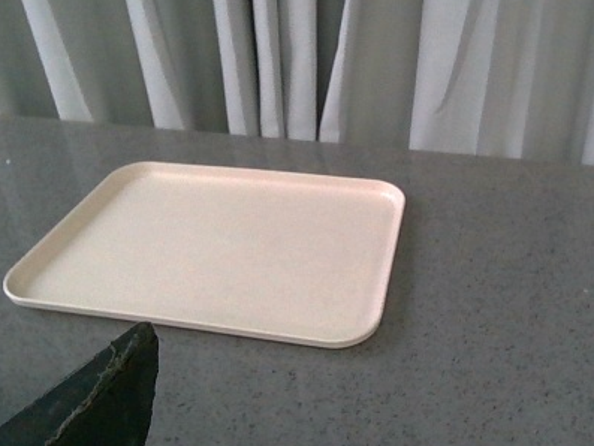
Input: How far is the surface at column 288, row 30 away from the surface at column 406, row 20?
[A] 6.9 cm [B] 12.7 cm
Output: [B]
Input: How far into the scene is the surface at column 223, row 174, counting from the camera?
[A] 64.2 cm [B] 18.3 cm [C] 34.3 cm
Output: [A]
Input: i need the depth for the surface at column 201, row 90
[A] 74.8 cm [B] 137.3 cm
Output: [A]
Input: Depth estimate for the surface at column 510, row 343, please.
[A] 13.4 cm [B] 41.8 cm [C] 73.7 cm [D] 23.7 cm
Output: [B]
